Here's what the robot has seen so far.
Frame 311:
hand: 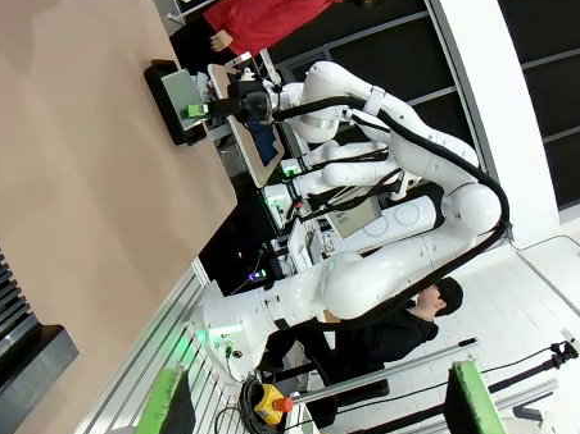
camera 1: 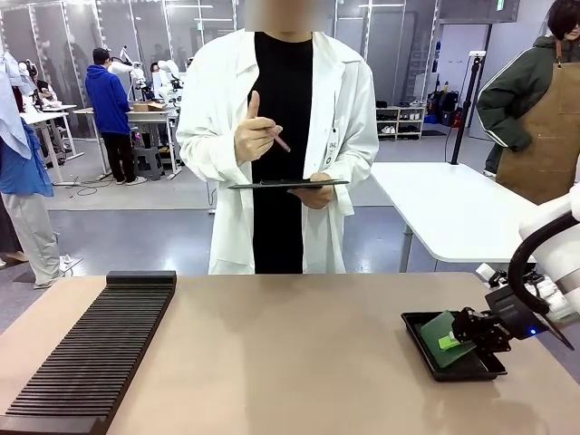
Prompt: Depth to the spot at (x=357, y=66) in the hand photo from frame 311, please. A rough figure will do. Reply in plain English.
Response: Around 467 centimetres.

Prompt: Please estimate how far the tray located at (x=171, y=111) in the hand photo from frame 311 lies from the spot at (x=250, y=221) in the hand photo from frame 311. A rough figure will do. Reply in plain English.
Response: I'd say 125 centimetres.

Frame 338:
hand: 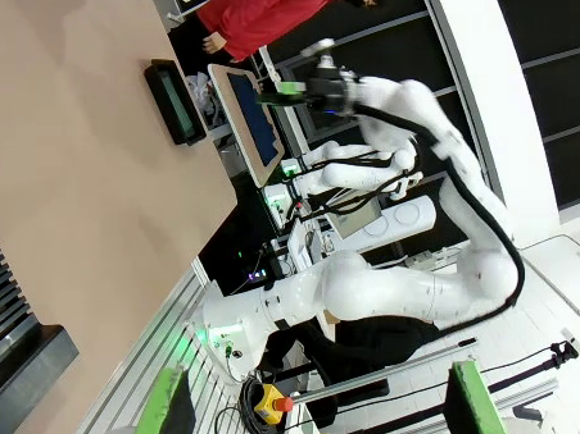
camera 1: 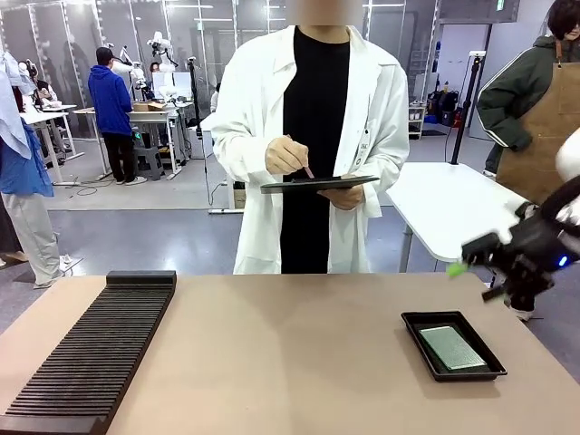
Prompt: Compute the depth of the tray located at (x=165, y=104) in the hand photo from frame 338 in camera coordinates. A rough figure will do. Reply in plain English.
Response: The depth is 87 centimetres.

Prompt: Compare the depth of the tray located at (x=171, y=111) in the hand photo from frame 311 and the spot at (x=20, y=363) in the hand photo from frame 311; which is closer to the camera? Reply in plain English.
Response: The spot at (x=20, y=363) in the hand photo from frame 311 is closest.

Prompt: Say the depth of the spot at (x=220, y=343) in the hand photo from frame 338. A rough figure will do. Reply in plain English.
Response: Depth: 101 centimetres.

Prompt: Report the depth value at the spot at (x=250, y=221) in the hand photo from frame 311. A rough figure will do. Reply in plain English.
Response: Somewhere near 210 centimetres.

